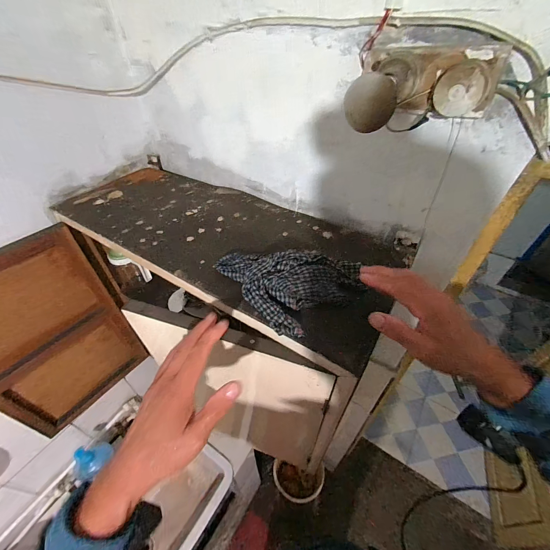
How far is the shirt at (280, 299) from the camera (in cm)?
44.4
